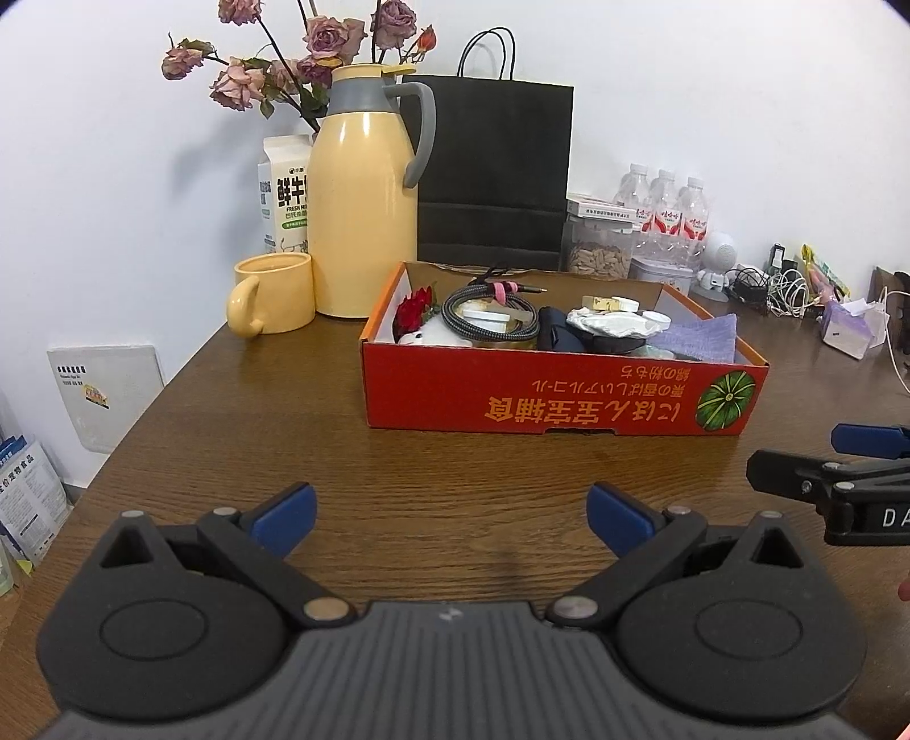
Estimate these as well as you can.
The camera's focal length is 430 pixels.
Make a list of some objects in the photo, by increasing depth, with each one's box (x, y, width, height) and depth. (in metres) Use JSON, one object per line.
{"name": "red cardboard box", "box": [361, 262, 407, 173], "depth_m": 0.295}
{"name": "purple cloth", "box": [647, 314, 90, 50], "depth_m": 0.340}
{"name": "coiled black cable", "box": [441, 281, 103, 61], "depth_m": 0.359}
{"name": "dried pink rose", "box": [304, 15, 62, 49], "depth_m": 0.372}
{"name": "dried pink rose", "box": [210, 57, 54, 54], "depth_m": 0.377}
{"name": "dried pink rose", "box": [370, 0, 47, 50], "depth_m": 0.386}
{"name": "dried pink rose", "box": [297, 56, 37, 32], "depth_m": 0.402}
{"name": "yellow thermos jug", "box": [307, 64, 129, 254], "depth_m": 0.427}
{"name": "yellow mug", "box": [226, 253, 89, 85], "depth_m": 0.441}
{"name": "dried pink rose", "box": [267, 59, 33, 35], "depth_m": 0.476}
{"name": "white milk carton", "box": [258, 134, 54, 118], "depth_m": 0.487}
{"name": "black paper bag", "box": [401, 76, 172, 194], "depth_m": 0.579}
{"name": "clear plastic jar", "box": [563, 215, 72, 64], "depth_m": 0.612}
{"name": "plastic water bottle", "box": [680, 177, 29, 92], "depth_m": 0.662}
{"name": "plastic water bottle", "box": [614, 163, 39, 84], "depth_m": 0.663}
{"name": "plastic water bottle", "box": [640, 170, 46, 95], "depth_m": 0.682}

